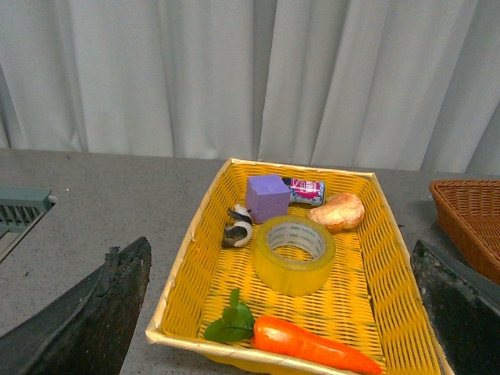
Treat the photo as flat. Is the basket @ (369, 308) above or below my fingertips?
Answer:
The basket @ (369, 308) appears below the fingertips in the photo.
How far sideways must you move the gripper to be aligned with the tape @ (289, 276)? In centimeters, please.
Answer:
Something like 4.1 cm right.
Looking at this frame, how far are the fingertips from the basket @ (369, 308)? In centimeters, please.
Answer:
About 36.2 cm from the basket @ (369, 308).
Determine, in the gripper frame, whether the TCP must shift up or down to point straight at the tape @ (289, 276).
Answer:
Move down.
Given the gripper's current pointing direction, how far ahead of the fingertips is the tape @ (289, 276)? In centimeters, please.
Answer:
Still 21.1 cm.
